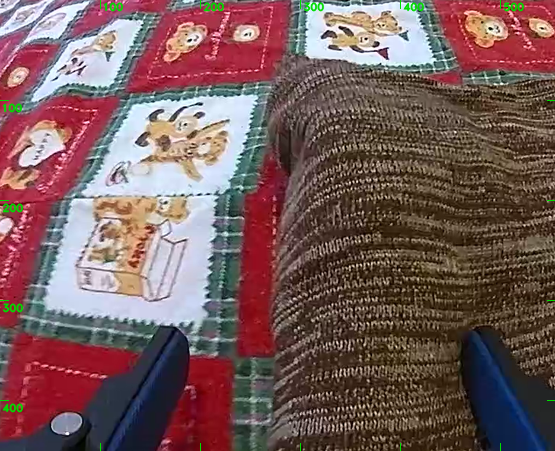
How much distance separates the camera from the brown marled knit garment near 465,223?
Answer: About 0.111 m.
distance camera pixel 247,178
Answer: About 0.191 m.
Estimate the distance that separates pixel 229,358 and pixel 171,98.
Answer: About 0.154 m.
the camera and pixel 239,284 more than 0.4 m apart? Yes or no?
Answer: No.
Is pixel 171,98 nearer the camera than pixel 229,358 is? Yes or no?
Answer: No.
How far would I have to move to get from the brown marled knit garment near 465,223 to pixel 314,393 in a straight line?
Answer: About 0.059 m.
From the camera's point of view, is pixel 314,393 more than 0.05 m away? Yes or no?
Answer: Yes.
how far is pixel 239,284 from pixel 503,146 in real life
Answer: About 0.102 m.
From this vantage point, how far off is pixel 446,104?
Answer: About 0.141 m.
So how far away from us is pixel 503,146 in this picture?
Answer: About 0.132 m.
